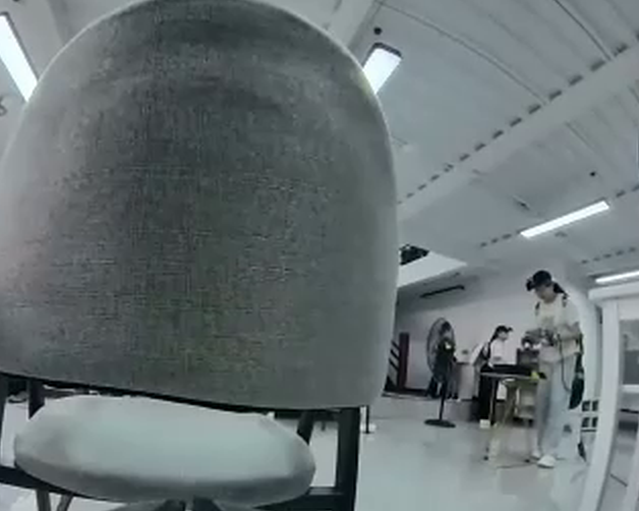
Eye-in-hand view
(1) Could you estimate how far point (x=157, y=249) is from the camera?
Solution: 15.2 centimeters.
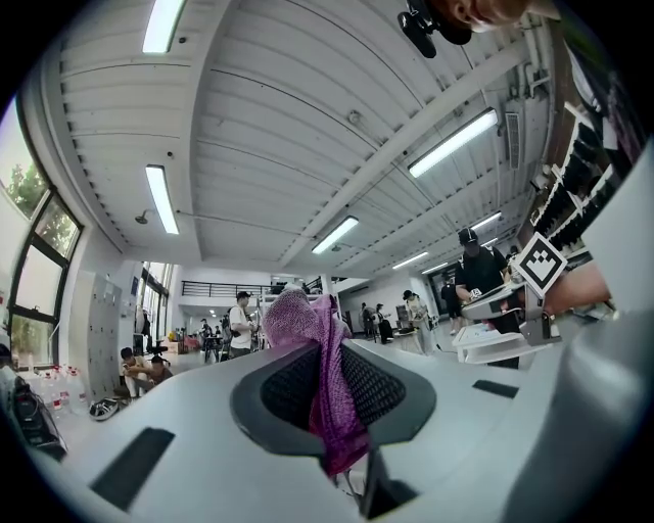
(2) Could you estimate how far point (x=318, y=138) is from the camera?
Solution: 138.3 centimeters.
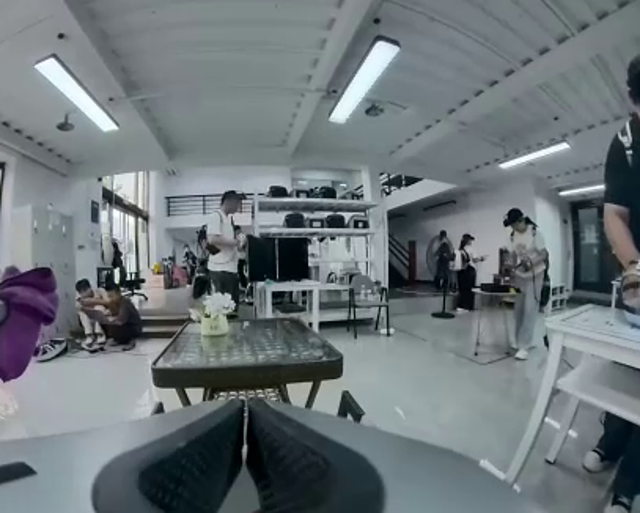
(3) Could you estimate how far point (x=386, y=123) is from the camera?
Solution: 334.7 centimeters.
